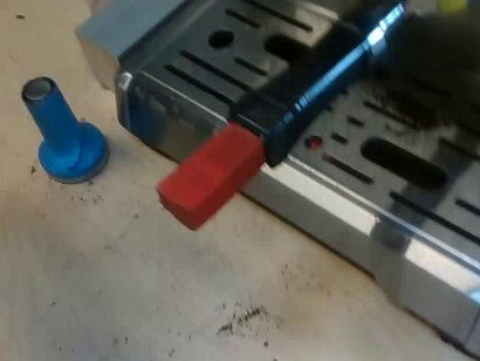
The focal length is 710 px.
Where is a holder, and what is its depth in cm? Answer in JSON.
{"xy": [321, 76], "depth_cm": 32.3}
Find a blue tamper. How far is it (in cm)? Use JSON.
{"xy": [67, 138], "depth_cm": 51.0}
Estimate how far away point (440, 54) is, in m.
0.45
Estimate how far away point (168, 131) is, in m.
0.49
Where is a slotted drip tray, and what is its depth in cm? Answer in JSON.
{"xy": [420, 176], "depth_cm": 42.1}
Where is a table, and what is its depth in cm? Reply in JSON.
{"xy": [150, 340], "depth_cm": 45.5}
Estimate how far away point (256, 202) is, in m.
0.50
